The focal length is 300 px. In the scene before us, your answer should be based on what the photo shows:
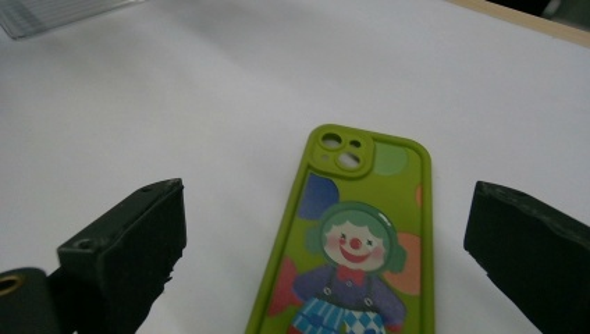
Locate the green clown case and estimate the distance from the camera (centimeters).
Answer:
[355,244], 14.6 centimeters

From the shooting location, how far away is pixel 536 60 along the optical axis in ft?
0.872

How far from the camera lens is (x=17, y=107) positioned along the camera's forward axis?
222 mm

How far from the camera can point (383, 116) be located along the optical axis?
0.715ft

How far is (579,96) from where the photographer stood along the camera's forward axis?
9.21 inches

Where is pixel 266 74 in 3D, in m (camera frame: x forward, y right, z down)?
(0.249, -0.023, -0.076)

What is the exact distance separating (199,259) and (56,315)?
0.353 ft

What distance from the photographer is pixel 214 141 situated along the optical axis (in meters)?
0.202

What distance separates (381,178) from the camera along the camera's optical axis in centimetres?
17.1

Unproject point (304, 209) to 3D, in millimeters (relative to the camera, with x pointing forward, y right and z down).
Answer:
(158, 5, 22)

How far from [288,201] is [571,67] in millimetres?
280

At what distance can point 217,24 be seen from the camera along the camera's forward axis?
0.984 ft

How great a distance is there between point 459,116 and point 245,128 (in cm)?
15.5

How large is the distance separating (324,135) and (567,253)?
139 millimetres

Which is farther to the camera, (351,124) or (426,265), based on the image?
(351,124)

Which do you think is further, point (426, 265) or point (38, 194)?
point (38, 194)

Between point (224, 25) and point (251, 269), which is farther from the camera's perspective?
point (224, 25)

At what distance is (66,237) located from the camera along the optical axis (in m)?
0.159
